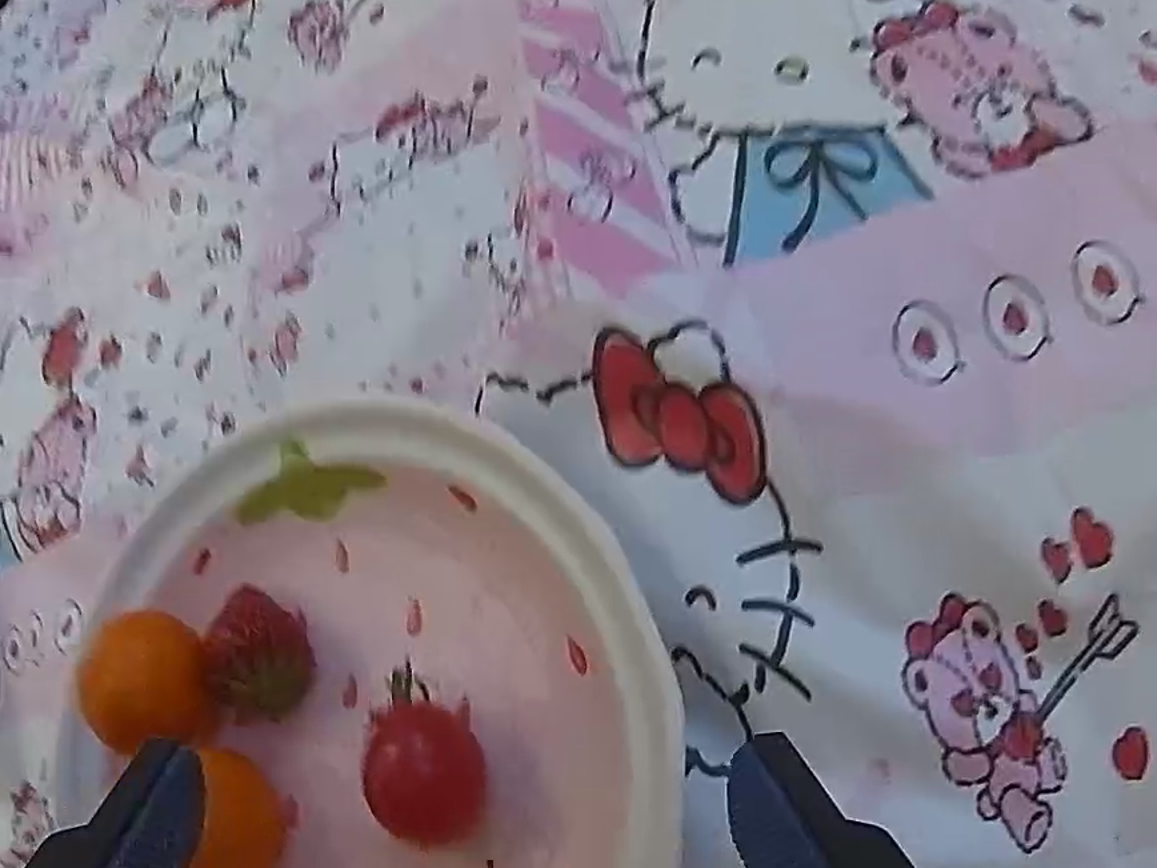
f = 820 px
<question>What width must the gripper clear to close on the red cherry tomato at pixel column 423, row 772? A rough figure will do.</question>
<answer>approx. 1 inch</answer>
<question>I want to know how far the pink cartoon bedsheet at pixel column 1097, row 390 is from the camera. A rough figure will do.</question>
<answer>approx. 5 inches</answer>
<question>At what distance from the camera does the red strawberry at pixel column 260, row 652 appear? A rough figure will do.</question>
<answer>approx. 8 inches</answer>
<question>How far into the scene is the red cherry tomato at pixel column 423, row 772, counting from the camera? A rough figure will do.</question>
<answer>approx. 7 inches</answer>
